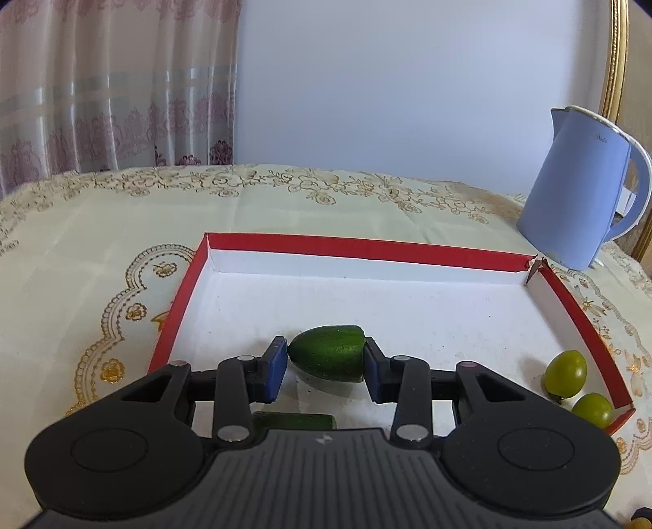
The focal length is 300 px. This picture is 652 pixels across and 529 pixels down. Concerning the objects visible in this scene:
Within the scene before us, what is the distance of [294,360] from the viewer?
147mm

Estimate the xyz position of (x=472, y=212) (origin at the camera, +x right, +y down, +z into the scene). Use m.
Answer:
(0.228, -0.090, 0.426)

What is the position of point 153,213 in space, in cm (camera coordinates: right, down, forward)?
(-19.0, -6.4, 29.9)

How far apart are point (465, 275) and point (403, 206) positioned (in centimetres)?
16.8

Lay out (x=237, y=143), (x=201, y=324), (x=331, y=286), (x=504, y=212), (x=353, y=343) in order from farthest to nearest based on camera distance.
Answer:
(x=237, y=143)
(x=504, y=212)
(x=331, y=286)
(x=201, y=324)
(x=353, y=343)

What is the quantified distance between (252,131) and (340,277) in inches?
40.24

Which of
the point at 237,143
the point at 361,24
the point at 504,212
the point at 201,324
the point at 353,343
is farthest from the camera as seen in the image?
the point at 237,143

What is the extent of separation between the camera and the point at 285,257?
23.3cm

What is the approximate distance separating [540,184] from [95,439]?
0.52 metres

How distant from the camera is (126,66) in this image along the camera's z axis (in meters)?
0.53

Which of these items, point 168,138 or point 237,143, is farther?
point 237,143

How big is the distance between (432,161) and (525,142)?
350mm

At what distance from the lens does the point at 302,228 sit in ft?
1.02

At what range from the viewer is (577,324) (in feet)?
0.65

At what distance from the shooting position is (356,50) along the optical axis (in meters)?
0.81

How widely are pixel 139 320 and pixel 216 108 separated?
1.07m

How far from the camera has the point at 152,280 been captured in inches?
8.56

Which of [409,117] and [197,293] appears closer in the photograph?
[197,293]

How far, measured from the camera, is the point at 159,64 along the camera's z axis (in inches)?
25.85

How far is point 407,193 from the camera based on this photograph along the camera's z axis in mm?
437

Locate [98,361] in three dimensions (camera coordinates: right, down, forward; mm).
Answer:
(-145, 58, 150)

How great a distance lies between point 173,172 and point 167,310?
0.973 ft

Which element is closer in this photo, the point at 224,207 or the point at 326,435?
the point at 326,435
